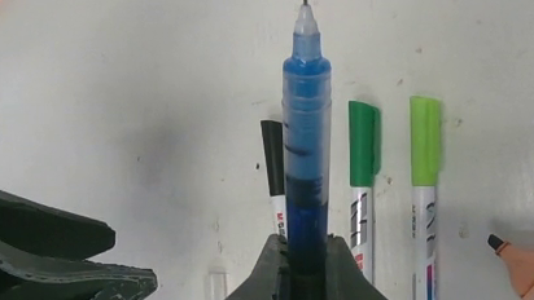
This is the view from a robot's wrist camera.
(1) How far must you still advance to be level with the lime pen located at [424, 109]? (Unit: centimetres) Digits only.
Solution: 8.9
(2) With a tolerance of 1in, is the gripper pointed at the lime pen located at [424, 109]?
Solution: no
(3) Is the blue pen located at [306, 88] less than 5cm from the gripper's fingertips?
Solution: no
